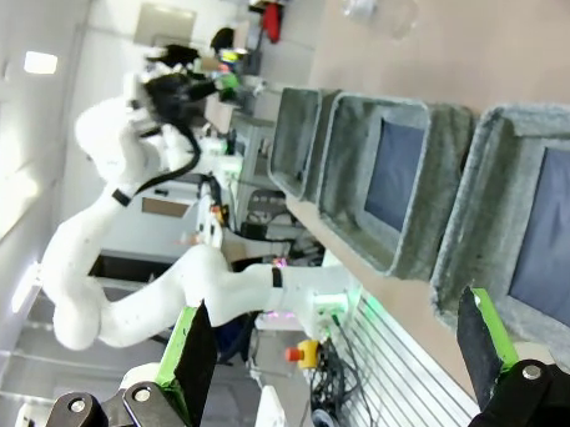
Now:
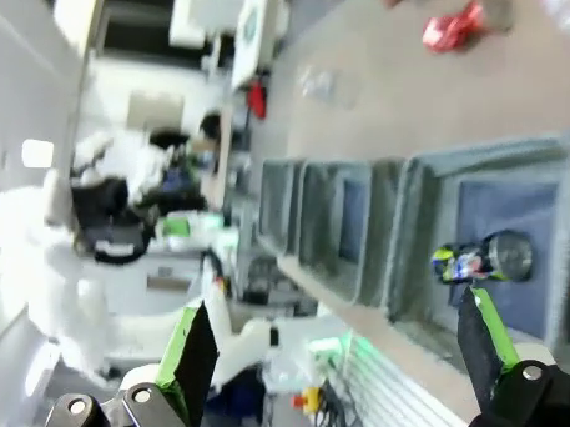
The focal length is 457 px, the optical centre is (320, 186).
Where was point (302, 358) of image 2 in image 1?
[303, 311]
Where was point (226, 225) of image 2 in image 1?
[229, 151]
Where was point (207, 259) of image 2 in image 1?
[206, 184]
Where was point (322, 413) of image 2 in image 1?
[319, 372]
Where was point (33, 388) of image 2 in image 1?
[18, 307]
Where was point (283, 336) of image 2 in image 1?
[287, 285]
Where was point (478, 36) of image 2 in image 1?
out of view
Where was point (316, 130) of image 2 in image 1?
[347, 59]
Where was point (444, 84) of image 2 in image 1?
[530, 24]
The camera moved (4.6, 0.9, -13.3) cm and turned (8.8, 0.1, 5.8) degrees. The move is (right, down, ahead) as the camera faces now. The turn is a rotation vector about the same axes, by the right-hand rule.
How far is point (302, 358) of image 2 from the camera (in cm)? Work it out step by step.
Same point in image 1: (303, 311)
Lens distortion: too large to triangulate
Depth by eye: about 114.3 cm
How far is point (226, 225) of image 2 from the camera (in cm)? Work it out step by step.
Same point in image 1: (229, 151)
Lens distortion: small
Corrected for the turn = (229, 151) rotated by (-8.8, -0.1, -5.8) degrees = (229, 231)
Shift in y = 231 - 225 = 6 px, too small to triangulate
Depth by eye: about 275.5 cm
